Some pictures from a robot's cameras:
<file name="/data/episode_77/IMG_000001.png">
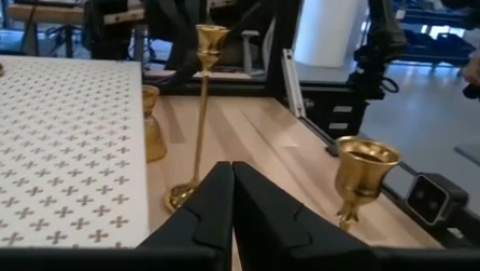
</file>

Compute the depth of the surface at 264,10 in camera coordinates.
~74.3 cm
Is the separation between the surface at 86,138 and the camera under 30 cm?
Yes
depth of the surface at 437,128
~344.0 cm
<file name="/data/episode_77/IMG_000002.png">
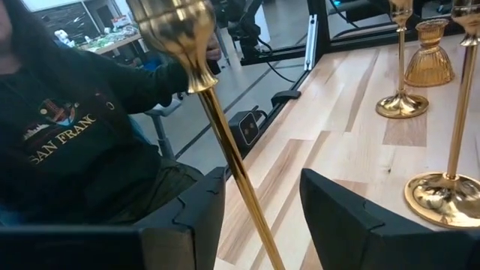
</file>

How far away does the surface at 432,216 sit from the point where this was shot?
~21.4 cm
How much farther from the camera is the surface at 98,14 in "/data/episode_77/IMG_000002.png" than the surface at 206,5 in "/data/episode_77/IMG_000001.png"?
235.5 cm
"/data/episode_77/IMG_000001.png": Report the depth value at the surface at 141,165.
~20.0 cm
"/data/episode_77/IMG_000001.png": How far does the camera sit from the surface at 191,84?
~78.0 cm
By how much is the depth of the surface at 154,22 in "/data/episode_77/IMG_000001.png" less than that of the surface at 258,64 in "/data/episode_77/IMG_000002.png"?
41.0 cm
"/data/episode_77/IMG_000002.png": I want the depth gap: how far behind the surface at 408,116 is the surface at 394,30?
~26.8 cm
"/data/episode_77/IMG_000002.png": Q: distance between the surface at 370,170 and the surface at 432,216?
~7.8 cm
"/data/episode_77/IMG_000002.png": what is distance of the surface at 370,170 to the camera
~28.4 cm
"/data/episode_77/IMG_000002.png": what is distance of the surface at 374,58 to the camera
~54.8 cm
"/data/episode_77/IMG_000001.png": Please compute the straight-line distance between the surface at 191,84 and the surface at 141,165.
~59.7 cm
